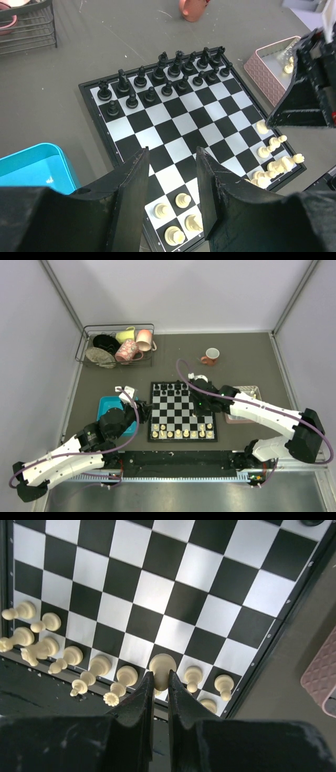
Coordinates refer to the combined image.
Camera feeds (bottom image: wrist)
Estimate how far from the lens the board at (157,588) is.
about 21.0 cm
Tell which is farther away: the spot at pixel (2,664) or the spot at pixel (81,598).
the spot at pixel (2,664)
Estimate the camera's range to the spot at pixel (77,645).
about 25.2 cm
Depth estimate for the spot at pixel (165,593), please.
about 21.1 cm
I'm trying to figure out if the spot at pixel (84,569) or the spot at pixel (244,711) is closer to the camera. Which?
the spot at pixel (84,569)
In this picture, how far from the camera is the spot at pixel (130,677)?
about 24.2 cm
